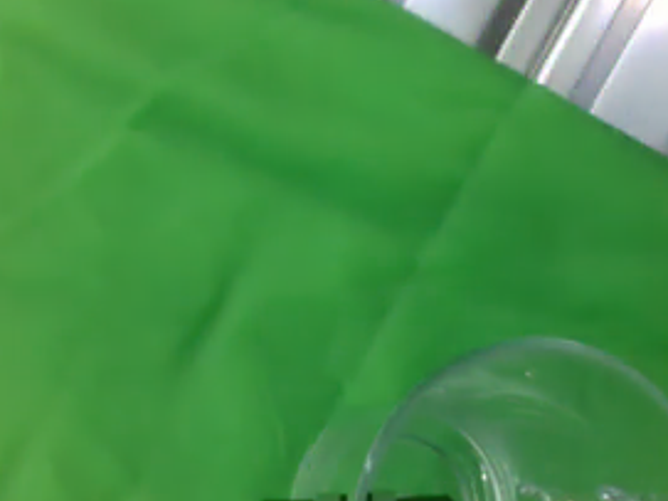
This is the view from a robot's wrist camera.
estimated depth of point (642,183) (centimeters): 40.1
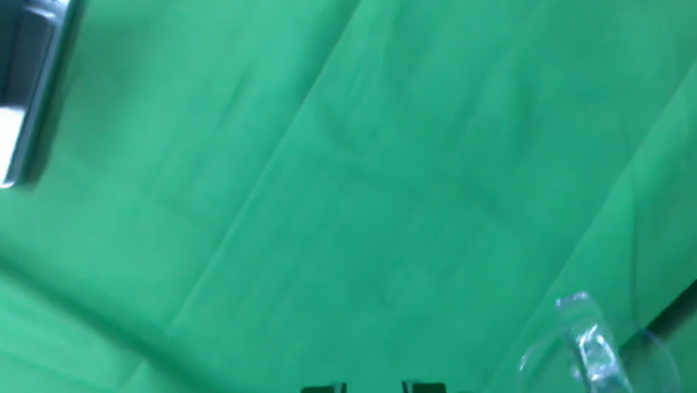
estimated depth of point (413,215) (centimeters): 38.8
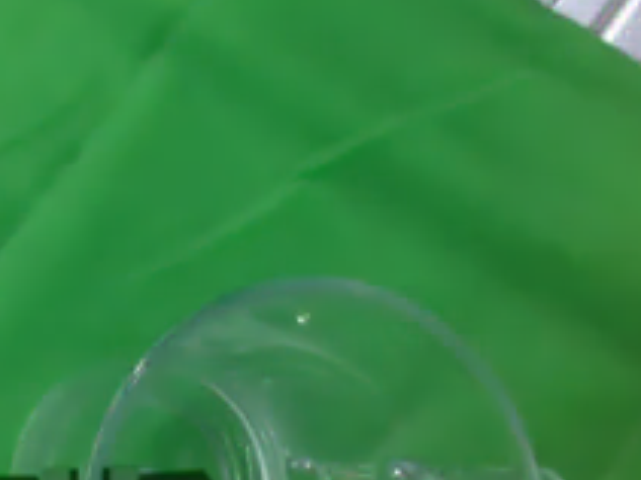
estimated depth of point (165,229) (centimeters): 40.2
